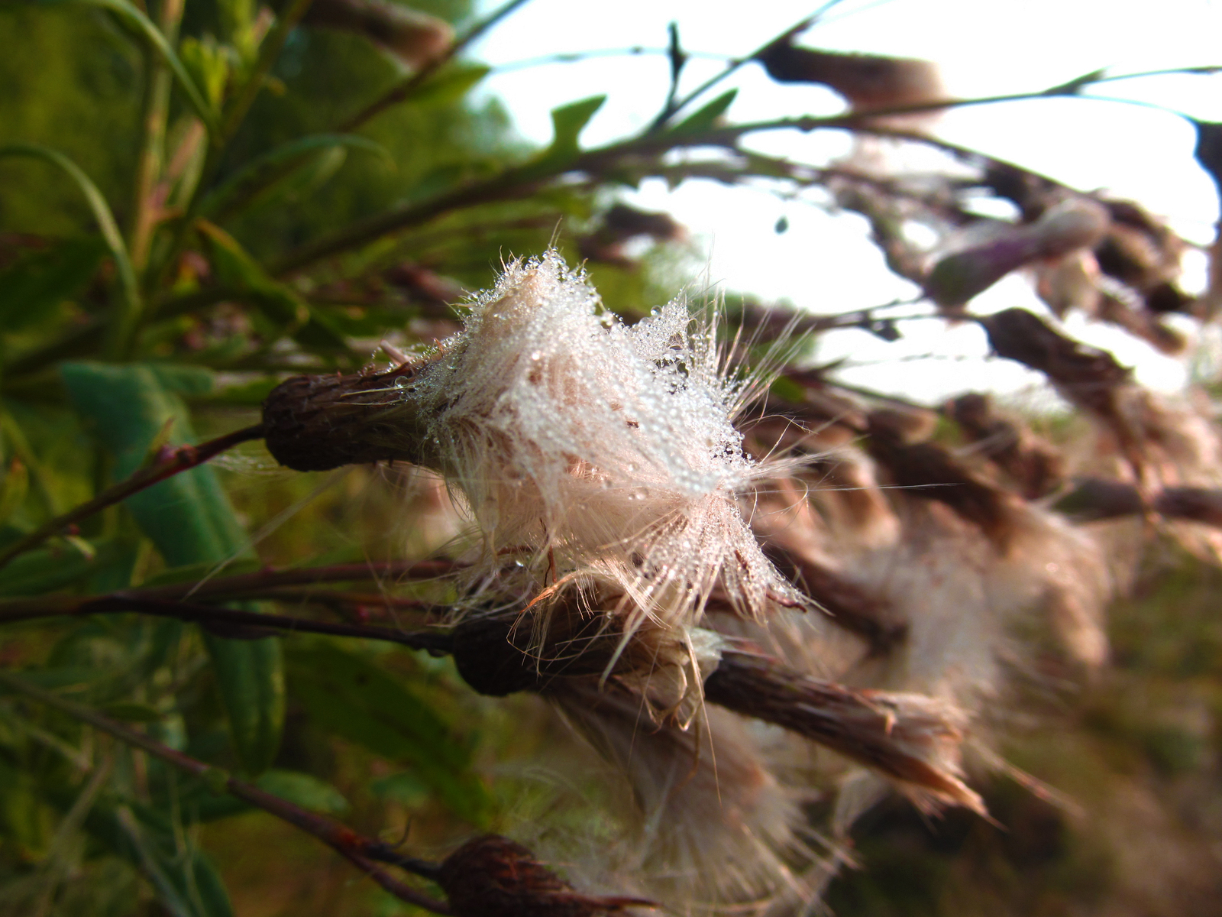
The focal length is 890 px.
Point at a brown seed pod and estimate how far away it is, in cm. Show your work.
Pixel: (344, 421)
Opposite edges: (263, 423), (418, 417)
Size in pixels = sqrt((418 - 263)**2 + (423 - 417)**2) = 155 px
Physical size ~ 1.2 cm
Distance = focal length * physical size / size in pixels = 890 * 1.2 / 155 = 6.9 cm
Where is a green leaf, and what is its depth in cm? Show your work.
Pixel: (185, 531)
Opposite edges: (111, 366), (276, 747)
Size in pixels = sqrt((276 - 111)**2 + (747 - 366)**2) = 415 px
Physical size ~ 4.1 cm
Distance = focal length * physical size / size in pixels = 890 * 4.1 / 415 = 8.8 cm
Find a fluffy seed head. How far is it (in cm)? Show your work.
Pixel: (596, 443)
Opposite edges: (468, 318), (765, 608)
Size in pixels = sqrt((765 - 468)**2 + (608 - 318)**2) = 415 px
Physical size ~ 2.9 cm
Distance = focal length * physical size / size in pixels = 890 * 2.9 / 415 = 6.2 cm
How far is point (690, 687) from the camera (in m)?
0.07
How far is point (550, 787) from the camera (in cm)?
9.6
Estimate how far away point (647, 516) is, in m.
0.06
